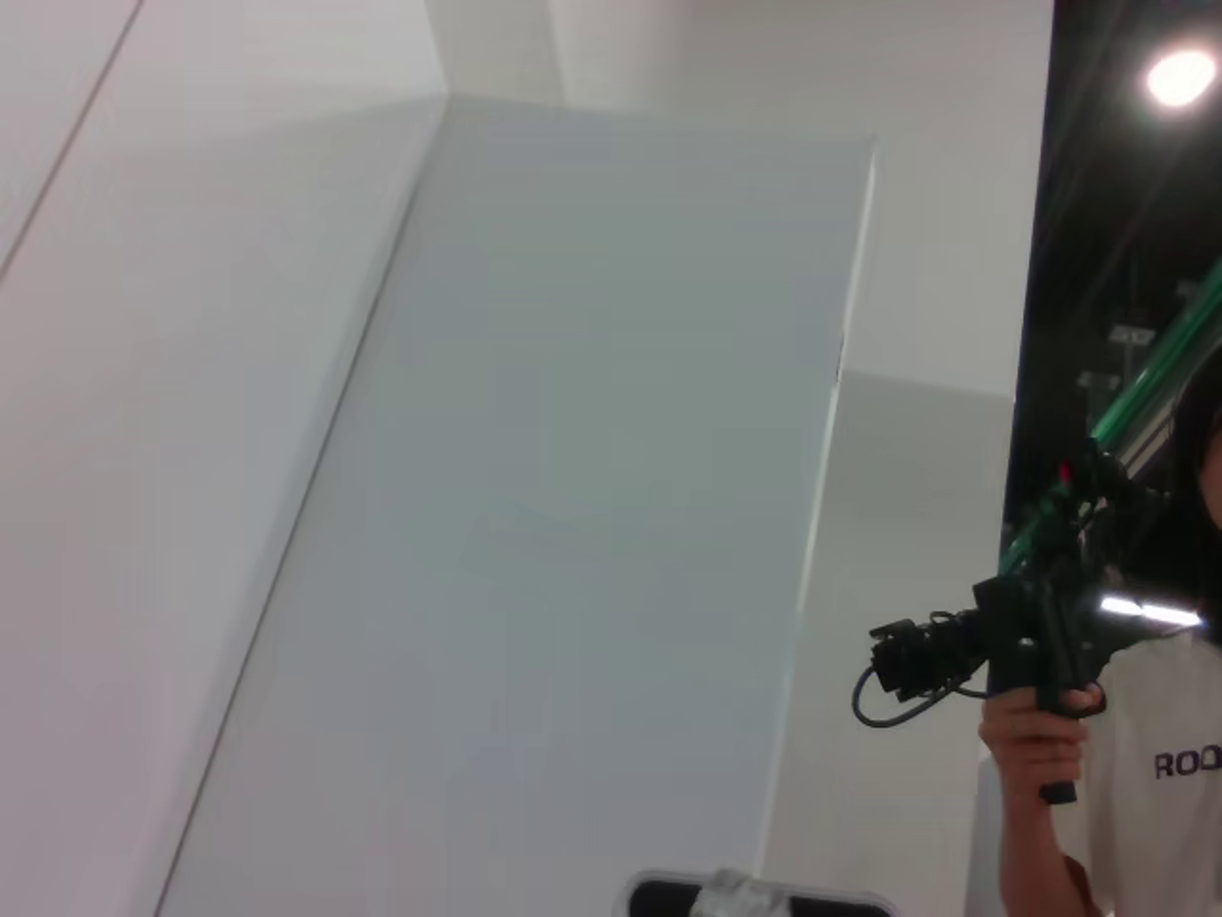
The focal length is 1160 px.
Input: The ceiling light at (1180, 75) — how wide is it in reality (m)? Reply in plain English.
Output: In reality, the ceiling light at (1180, 75) is 0.18 m wide.
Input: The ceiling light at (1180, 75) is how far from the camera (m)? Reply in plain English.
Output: The ceiling light at (1180, 75) lies at roughly 3.26 m from the camera.
